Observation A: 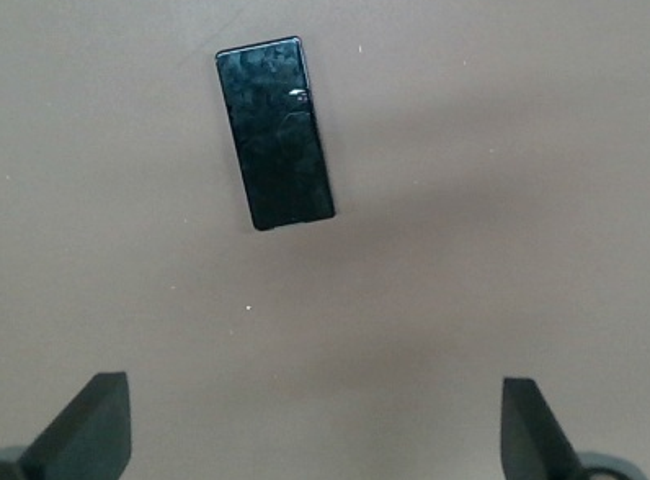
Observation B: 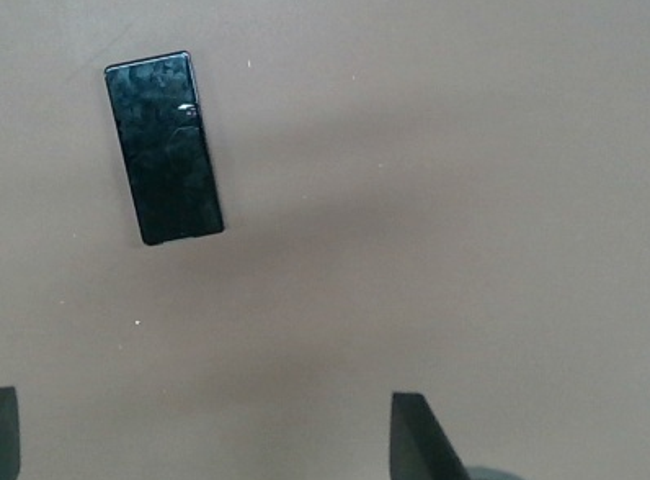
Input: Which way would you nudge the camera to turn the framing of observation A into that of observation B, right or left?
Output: right
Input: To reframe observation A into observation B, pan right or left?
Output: right
